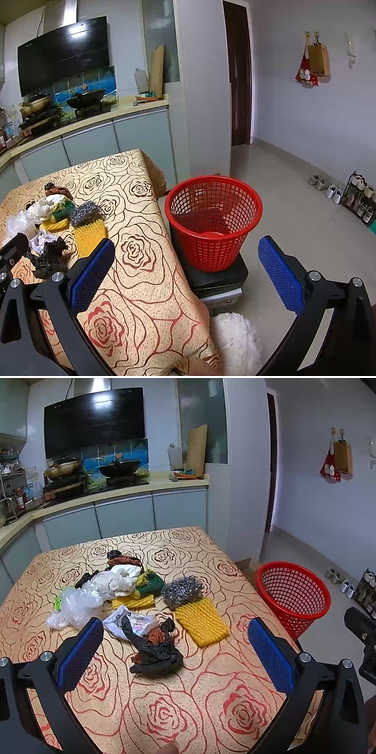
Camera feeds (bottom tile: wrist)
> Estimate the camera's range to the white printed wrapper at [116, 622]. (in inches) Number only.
9.7
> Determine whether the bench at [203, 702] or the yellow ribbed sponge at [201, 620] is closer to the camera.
bench
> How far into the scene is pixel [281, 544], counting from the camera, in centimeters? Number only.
202.5
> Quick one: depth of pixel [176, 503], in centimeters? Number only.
112.0
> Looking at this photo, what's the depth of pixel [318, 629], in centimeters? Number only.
97.5
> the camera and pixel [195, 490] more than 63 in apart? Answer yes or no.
No
